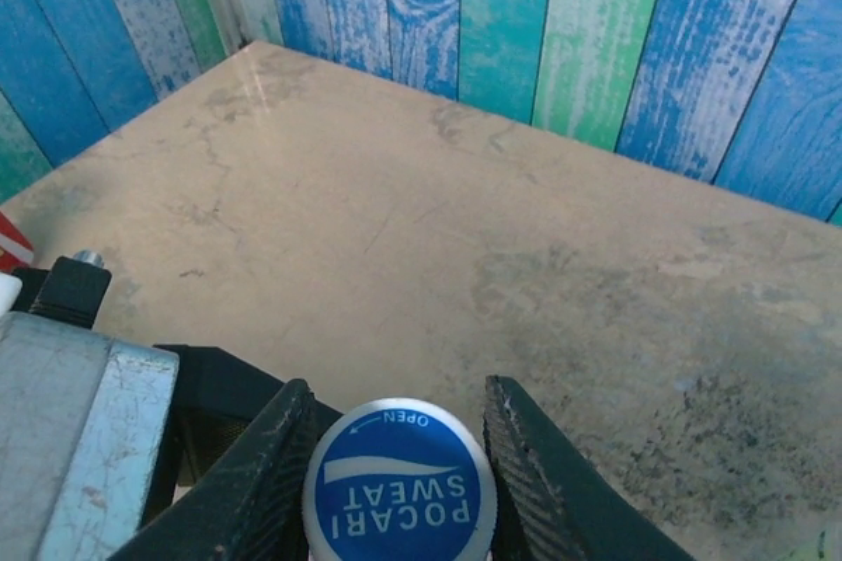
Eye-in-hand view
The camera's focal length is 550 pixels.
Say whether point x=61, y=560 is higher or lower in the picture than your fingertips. lower
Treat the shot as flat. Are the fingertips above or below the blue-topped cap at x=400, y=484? above
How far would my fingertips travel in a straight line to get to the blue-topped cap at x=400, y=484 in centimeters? 1.8 cm
